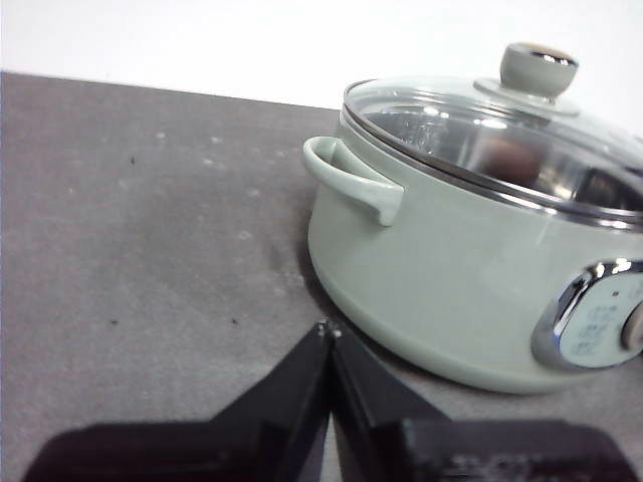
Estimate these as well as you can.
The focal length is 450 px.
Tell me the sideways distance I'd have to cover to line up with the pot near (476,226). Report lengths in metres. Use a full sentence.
In the left-right direction, the pot near (476,226) is displaced from the claw by 0.074 m to the right.
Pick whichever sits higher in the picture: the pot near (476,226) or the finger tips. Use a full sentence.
In the picture, the pot near (476,226) appears higher than the finger tips.
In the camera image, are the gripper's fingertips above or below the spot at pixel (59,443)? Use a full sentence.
In the camera image, the gripper's fingertips are above the spot at pixel (59,443).
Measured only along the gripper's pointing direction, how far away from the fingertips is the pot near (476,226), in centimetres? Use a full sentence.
The approach-axis offset between the TCP and the pot near (476,226) is 10.1 cm.
